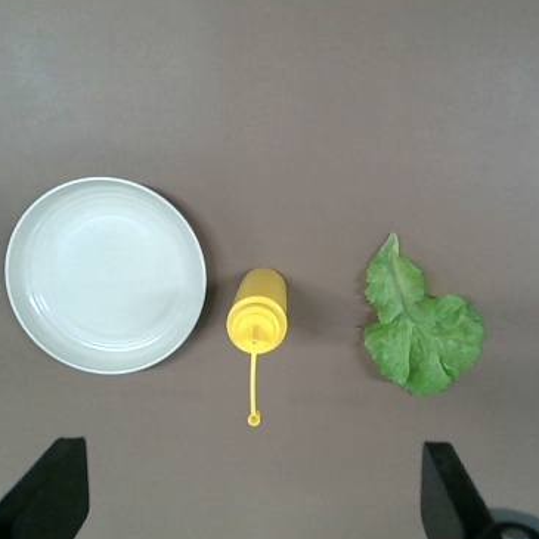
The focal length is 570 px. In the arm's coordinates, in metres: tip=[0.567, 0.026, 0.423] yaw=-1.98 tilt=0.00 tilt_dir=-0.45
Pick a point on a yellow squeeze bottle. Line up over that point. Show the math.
Yellow squeeze bottle: at (256, 322)
Where the gripper would land: (283, 259)
Gap right in the picture ≈ -0.018 m
Gap up in the picture ≈ -0.029 m
Picture right, in the arm's axes = (cos(yaw), sin(yaw)) = (cos(-1.98), sin(-1.98)) = (-0.398, -0.917)
Picture up, in the arm's axes = (-sin(yaw), cos(yaw)) = (0.917, -0.398)
Move = gap right × picture right + gap up × picture up = -0.018 × (-0.398, -0.917) + (-0.029) × (0.917, -0.398) = (-0.019, 0.028) m
Goal = tip + move = (0.567, 0.026) + (-0.019, 0.028) = (0.548, 0.054) m
Distance to move = √((-0.019)² + 0.028²) = 0.034 m
Lined up before moving (within 0.02 m)? 0.034 ≥ 0.02, so no
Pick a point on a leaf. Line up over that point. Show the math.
Leaf: at (427, 337)
Where the gripper would land: (283, 259)
Gap right in the picture ≈ 0.147 m
Gap up in the picture ≈ -0.083 m
Picture right, in the arm's axes = (cos(yaw), sin(yaw)) = (cos(-1.98), sin(-1.98)) = (-0.398, -0.917)
Picture up, in the arm's axes = (-sin(yaw), cos(yaw)) = (0.917, -0.398)
Move = gap right × picture right + gap up × picture up = 0.147 × (-0.398, -0.917) + (-0.083) × (0.917, -0.398) = (-0.135, -0.102) m
Goal = tip + move = (0.567, 0.026) + (-0.135, -0.102) = (0.432, -0.076) m
Distance to move = √((-0.135)² + (-0.102)²) = 0.169 m
Lined up before moving (within 0.02 m)? 0.169 ≥ 0.02, so no
